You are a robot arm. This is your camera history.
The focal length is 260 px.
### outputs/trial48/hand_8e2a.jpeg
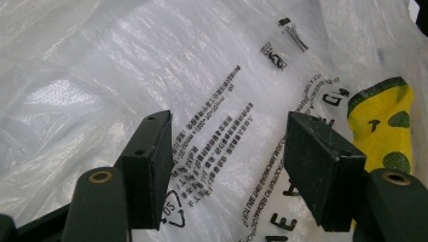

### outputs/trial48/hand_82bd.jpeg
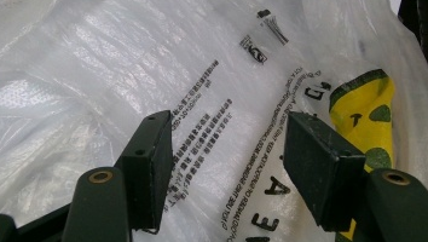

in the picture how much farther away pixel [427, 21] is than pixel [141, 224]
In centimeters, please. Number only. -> 29.8
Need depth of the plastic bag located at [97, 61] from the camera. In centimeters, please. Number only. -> 12.3
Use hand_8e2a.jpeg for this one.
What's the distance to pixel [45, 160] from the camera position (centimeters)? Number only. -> 10.1
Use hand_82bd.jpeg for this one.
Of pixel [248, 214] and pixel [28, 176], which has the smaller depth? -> pixel [28, 176]
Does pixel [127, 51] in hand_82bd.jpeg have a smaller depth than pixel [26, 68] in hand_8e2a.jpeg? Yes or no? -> No.
